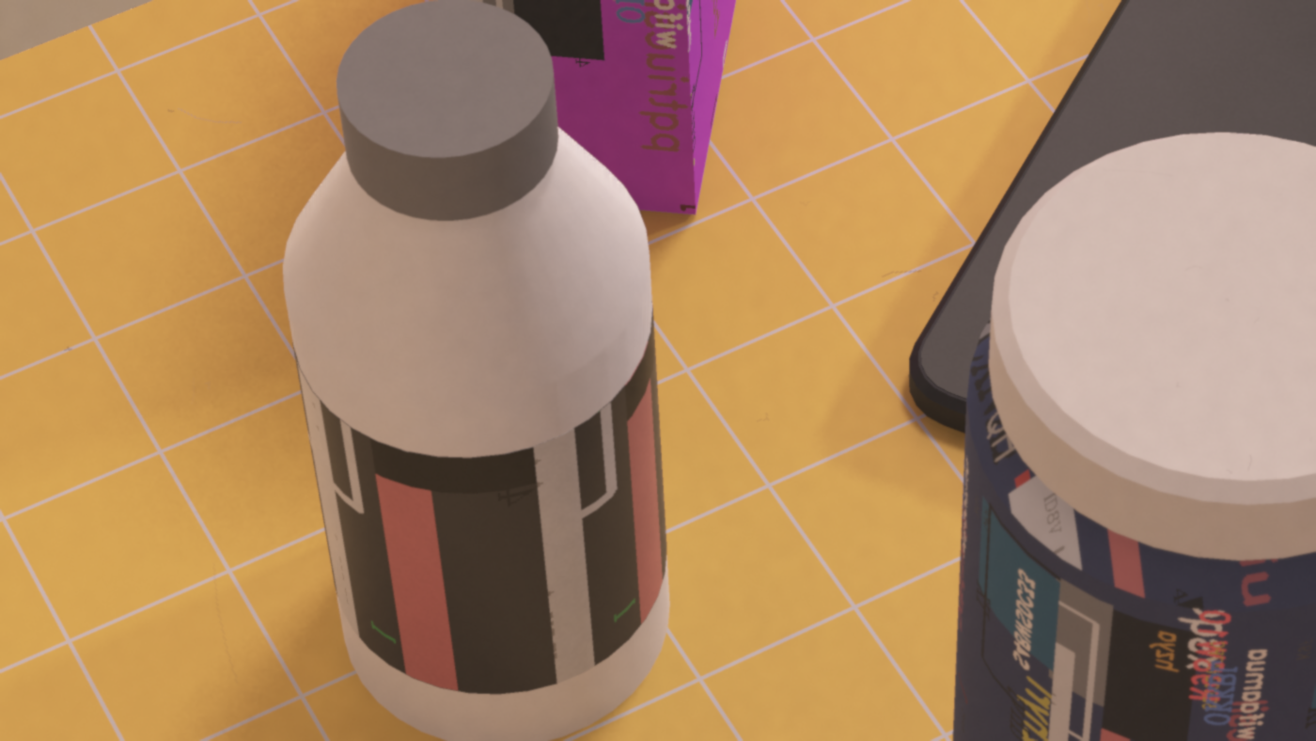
estimated 3D distance, the surface at (658, 635) to the bottle at pixel (479, 387) = 3 in.
nearer item, the bottle at pixel (479, 387) vs the surface at (664, 380) = The bottle at pixel (479, 387).
closer: the surface at (301, 272) or the surface at (303, 39) = The surface at (301, 272).
nearer the camera, the surface at (972, 464) or the surface at (658, 635) = The surface at (972, 464).
farther from lens, the surface at (652, 279) or the surface at (1021, 527) = The surface at (652, 279).
point-to-point distance the surface at (301, 272)–the surface at (652, 279) = 5 in.
d(the surface at (1021, 527), the surface at (664, 380)) = 8 in.
